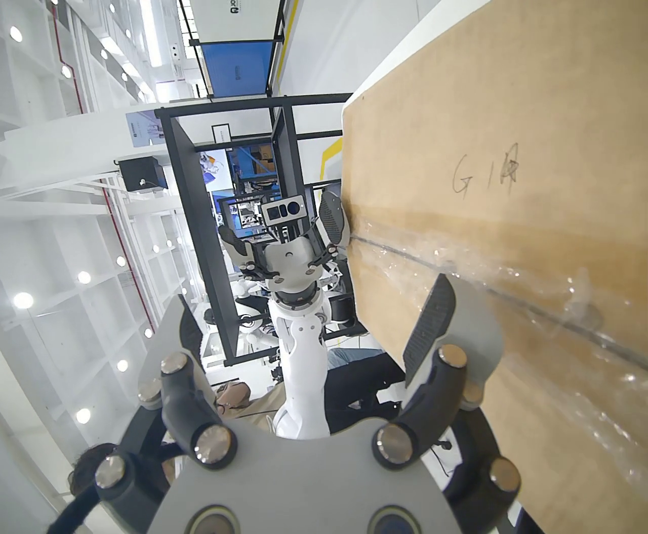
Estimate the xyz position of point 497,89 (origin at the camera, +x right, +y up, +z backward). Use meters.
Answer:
(0.074, 0.074, -0.090)

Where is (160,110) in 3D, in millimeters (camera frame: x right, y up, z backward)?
(-401, 421, -611)

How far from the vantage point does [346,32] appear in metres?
1.521

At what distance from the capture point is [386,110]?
165 mm

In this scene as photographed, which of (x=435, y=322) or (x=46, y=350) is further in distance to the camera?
(x=46, y=350)

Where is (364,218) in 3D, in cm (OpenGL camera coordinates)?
(4.7, 4.8, -23.1)

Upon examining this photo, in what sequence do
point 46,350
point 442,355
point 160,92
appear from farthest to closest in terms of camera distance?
point 160,92 → point 46,350 → point 442,355

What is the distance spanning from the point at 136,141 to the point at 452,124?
11.269 ft

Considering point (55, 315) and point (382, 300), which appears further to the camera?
point (55, 315)

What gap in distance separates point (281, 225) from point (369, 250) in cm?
15.6

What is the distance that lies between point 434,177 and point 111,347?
4894mm

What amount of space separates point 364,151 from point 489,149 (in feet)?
0.400

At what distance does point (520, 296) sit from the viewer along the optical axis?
0.104 metres

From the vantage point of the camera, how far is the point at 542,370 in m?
0.101

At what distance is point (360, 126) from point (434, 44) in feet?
0.321

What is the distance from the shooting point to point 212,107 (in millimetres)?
630

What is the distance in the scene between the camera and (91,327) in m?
3.425

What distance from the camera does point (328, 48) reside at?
179.1 cm

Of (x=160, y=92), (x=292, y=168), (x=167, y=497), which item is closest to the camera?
(x=167, y=497)

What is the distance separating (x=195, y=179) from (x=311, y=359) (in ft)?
2.274

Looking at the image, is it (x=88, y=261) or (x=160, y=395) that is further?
(x=88, y=261)

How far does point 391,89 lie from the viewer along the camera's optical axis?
0.508ft

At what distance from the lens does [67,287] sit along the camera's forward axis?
3.129 meters
